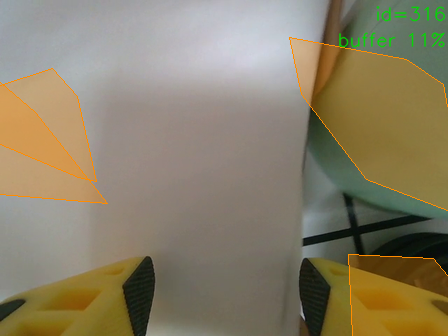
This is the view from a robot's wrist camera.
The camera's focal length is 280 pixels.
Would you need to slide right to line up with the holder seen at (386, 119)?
Yes.
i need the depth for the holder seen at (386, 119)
About 2.7 inches.
